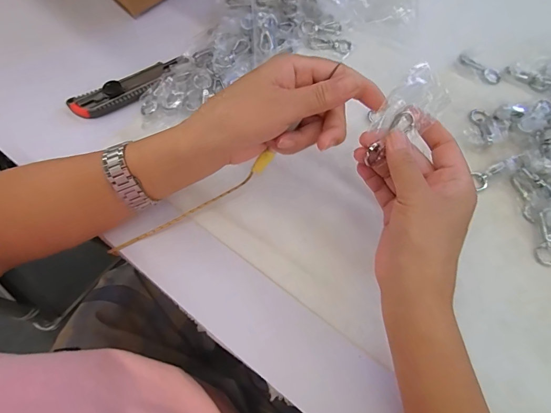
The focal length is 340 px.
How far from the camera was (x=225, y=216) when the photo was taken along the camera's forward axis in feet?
1.184

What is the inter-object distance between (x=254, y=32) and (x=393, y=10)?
185 mm

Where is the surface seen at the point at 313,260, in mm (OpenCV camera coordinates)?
(39, 55, 349)

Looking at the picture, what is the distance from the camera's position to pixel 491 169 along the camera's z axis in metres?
0.383

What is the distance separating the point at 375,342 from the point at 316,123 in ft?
0.683

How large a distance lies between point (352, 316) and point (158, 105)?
1.049 feet

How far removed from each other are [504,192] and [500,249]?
6.3 centimetres

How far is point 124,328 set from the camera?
0.461 metres

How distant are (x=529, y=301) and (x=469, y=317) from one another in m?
0.063

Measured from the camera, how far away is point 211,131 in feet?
0.921

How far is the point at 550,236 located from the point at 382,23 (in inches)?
12.93

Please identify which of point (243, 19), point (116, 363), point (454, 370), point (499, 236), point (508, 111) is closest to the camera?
point (454, 370)

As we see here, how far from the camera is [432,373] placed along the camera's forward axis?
0.778ft

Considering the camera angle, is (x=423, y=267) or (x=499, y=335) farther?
(x=499, y=335)

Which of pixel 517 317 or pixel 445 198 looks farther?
pixel 517 317

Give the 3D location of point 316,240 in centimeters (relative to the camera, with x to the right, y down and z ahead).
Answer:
(4.2, 3.5, 35.5)

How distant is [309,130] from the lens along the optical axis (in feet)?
1.031

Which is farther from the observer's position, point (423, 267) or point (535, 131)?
point (535, 131)

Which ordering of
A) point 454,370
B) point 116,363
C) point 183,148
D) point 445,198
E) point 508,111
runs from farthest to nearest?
1. point 508,111
2. point 116,363
3. point 183,148
4. point 445,198
5. point 454,370

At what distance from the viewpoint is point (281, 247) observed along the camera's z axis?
1.169 ft

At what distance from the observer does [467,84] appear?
43.3 centimetres

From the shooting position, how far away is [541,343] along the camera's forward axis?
1.047 ft

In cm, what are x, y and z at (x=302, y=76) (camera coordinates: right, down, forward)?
(2.3, -11.1, 29.4)
